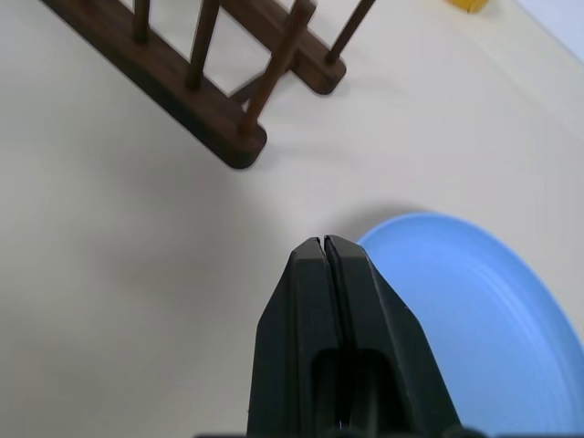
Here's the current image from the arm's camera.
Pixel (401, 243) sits 0.23 m from the camera.
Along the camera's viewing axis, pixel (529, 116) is 0.39 m out.
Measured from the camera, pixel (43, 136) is 0.17 m away.
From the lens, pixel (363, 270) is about 0.08 m away.
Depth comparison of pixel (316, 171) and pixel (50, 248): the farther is pixel (316, 171).
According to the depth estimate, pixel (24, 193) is 0.16 m from the camera.
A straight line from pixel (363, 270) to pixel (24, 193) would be 0.16 m long.
